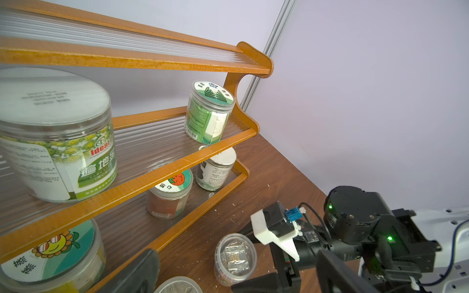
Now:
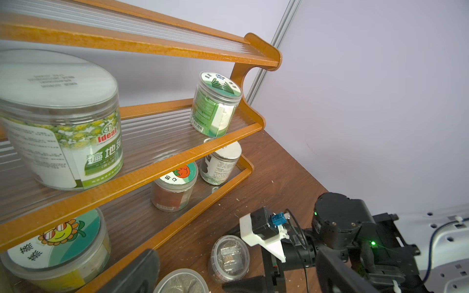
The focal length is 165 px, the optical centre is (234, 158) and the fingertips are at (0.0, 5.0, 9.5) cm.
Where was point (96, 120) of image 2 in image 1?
[89, 134]
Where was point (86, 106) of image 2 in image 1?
[78, 121]
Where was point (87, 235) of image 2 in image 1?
[81, 247]
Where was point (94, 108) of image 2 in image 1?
[87, 123]
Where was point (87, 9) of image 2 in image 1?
[78, 26]
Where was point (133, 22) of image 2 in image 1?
[125, 36]
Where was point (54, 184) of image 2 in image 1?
[47, 197]
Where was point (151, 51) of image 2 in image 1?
[142, 66]
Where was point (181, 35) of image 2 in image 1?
[172, 48]
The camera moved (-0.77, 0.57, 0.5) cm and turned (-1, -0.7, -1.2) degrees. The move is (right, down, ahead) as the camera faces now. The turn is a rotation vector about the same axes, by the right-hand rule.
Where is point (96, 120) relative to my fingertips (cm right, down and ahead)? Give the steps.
Same point in image 1: (89, 134)
Lens distortion: small
Corrected for the turn = (89, 134) rotated by (1, 0.7, 1.2) degrees = (93, 128)
Parallax in y = 128 - 120 = 8 px, too small to triangulate
Estimated depth ≈ 14.6 cm
Right of the camera ≈ -12.3 cm
Down from the camera ≈ -3.2 cm
Offset = (right, down, depth) - fingertips = (-12.3, -3.2, 14.6) - (0.0, 5.0, 9.5) = (-12.3, -8.2, 5.1) cm
Between the fingers? no
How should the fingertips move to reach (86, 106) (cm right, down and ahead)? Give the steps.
Same point in image 1: (78, 121)
Lens distortion: small
Corrected for the turn = (78, 121) rotated by (1, 0.7, 1.2) degrees = (82, 115)
Parallax in y = 115 - 106 = 9 px, too small to triangulate
Estimated depth ≈ 13.4 cm
Right of the camera ≈ -12.1 cm
Down from the camera ≈ -4.0 cm
Offset = (right, down, depth) - fingertips = (-12.1, -4.0, 13.4) - (0.0, 5.0, 9.5) = (-12.1, -9.0, 3.9) cm
Between the fingers? no
